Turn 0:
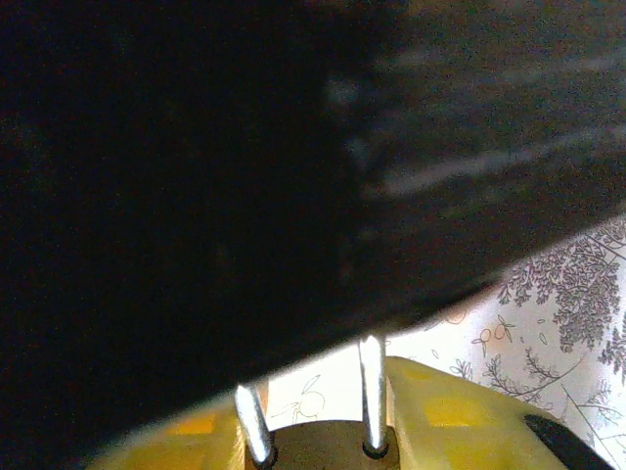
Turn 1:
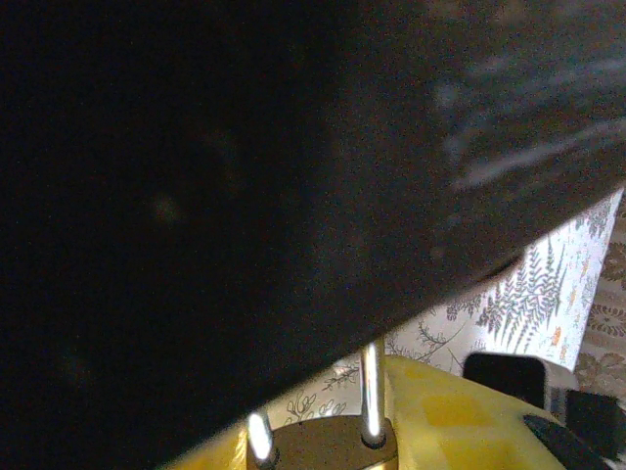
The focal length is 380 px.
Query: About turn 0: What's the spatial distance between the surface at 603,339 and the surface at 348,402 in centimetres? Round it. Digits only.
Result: 16
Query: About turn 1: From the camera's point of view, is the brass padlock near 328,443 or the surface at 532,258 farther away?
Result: surface at 532,258
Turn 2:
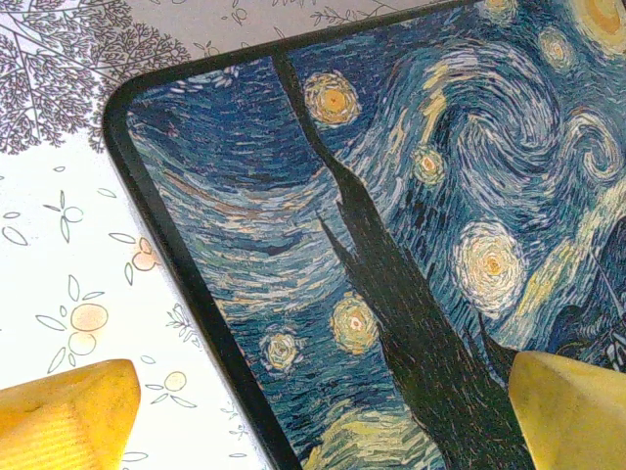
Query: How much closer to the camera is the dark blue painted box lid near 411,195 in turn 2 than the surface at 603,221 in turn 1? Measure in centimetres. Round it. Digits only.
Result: 28
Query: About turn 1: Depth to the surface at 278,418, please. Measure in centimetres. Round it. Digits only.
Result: 15
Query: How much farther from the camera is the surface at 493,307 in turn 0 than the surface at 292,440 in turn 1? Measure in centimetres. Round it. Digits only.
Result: 8
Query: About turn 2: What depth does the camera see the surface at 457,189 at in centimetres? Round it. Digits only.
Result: 12
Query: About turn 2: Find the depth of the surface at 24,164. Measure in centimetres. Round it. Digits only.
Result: 15
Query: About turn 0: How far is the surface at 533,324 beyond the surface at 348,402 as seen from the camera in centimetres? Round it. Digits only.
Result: 4
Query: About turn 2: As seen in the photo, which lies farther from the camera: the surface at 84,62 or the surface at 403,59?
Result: surface at 84,62
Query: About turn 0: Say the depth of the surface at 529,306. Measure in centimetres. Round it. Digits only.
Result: 17
